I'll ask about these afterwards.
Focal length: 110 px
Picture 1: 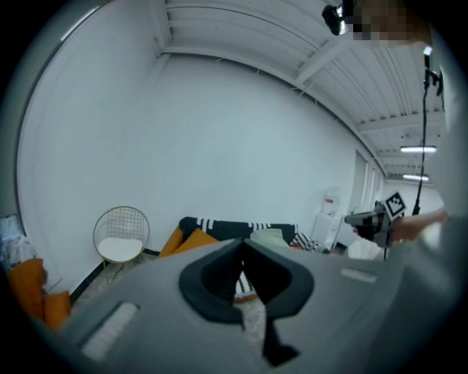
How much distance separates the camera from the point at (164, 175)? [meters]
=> 1.17 m
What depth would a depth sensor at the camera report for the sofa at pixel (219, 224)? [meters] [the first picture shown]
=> 1.38 m
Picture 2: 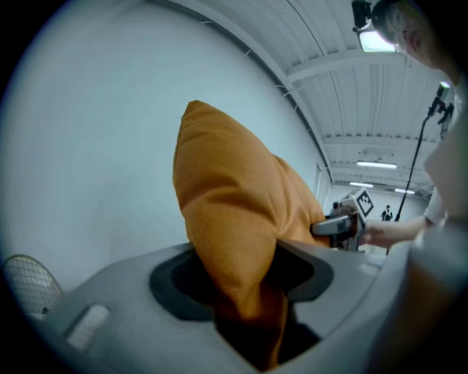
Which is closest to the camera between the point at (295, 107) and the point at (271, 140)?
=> the point at (271, 140)
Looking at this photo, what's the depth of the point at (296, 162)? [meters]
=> 1.85 m
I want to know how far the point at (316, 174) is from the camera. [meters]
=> 2.75 m
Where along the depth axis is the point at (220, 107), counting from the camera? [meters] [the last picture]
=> 0.82 m
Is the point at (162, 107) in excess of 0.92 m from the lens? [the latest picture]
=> no
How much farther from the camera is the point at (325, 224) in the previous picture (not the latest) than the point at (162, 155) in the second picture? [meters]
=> 1.02 m
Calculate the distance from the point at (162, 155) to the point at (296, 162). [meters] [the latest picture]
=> 1.99 m
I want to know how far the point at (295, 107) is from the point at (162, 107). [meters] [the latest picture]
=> 2.00 m
